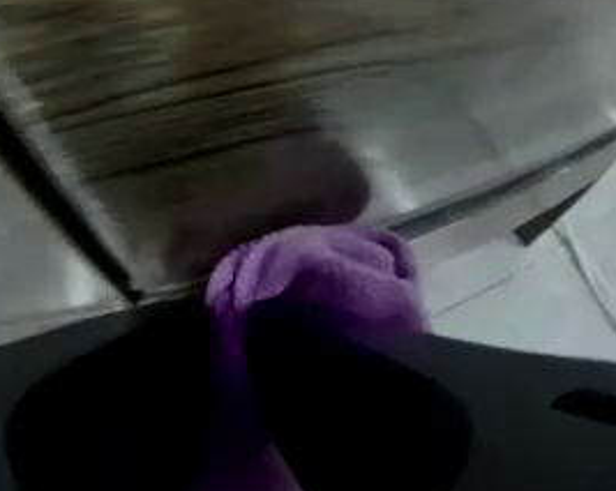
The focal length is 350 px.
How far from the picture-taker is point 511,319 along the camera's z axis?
378mm

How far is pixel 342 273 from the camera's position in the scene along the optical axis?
4.84 inches

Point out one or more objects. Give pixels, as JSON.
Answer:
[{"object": "purple cloth", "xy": [308, 298]}]

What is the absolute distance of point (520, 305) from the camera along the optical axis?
1.263 feet

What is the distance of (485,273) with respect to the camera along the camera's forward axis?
1.293 ft
